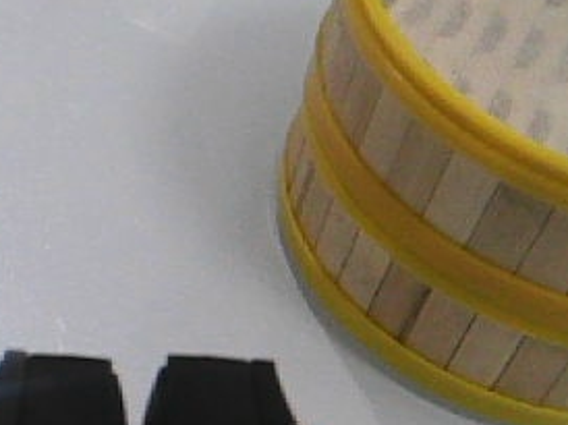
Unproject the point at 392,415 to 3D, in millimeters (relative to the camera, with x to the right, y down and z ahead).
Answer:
(41, 79, 407)

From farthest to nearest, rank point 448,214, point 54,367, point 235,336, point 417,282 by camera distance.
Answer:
point 235,336
point 417,282
point 448,214
point 54,367

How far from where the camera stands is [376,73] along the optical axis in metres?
0.363

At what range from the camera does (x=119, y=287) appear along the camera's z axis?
41.9 cm

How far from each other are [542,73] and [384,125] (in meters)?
0.086

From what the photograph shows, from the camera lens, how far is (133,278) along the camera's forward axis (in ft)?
1.389

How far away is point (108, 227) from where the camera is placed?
0.439 meters

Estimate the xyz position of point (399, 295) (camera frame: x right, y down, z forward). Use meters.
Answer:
(0.043, 0.032, 0.400)

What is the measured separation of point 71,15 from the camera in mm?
533

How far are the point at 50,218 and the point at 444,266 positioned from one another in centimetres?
17.0

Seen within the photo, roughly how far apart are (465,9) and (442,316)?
13.2 cm

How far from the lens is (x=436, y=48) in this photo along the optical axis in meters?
0.416

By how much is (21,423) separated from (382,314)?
32.3cm

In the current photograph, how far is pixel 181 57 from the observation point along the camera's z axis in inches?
20.82

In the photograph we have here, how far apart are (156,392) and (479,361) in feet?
0.997

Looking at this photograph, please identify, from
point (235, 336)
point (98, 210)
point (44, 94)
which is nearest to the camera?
point (235, 336)

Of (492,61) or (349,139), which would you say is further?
(492,61)

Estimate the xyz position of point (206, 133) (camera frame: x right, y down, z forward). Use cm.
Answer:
(-3.7, -3.8, 49.3)

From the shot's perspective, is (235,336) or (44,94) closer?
(235,336)

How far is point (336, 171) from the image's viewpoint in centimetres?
40.1

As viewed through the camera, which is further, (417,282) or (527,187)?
(417,282)

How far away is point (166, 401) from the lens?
0.103m
